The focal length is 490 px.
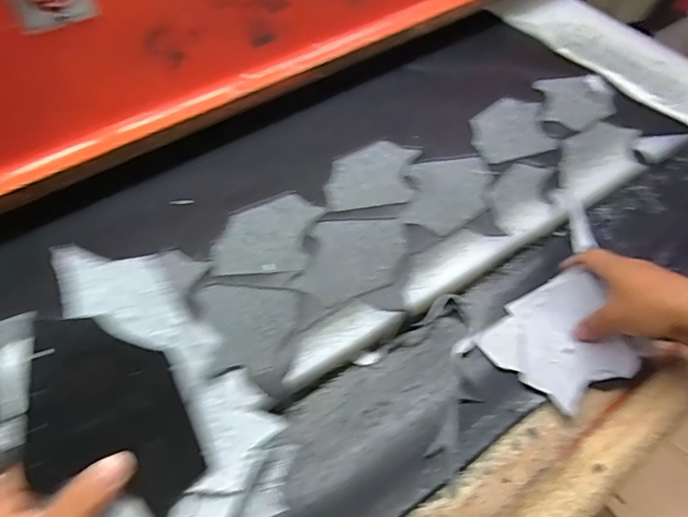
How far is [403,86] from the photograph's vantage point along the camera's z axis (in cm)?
75.6

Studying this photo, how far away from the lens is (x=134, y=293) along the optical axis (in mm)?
293

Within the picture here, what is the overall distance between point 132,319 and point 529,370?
0.372 meters

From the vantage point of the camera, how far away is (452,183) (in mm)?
593

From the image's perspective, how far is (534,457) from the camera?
44.1 cm

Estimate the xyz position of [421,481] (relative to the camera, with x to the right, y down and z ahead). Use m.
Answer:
(0.066, 0.192, 0.420)

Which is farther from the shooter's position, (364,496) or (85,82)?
(85,82)

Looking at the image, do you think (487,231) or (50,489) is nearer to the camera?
(50,489)

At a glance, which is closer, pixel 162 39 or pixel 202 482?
pixel 202 482

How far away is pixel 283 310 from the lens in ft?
1.622

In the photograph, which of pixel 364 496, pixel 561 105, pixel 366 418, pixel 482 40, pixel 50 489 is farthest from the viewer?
pixel 482 40

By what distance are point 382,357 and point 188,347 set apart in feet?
0.819

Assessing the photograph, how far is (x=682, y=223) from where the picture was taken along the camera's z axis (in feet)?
1.999

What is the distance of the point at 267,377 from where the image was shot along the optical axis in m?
0.454

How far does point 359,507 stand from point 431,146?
1.746ft

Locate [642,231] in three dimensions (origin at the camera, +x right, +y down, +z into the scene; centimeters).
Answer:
(36.4, -3.3, 60.7)

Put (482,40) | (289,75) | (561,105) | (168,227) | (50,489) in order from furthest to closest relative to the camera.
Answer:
(482,40) → (561,105) → (289,75) → (168,227) → (50,489)

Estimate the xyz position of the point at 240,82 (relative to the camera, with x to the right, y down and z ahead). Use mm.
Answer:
(-127, -213, 584)

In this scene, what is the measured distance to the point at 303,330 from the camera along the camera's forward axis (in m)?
0.480

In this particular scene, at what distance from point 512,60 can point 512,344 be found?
18.99 inches

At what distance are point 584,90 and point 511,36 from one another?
0.153 meters

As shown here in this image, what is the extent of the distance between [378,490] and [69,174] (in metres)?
0.444

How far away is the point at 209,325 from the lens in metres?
0.481
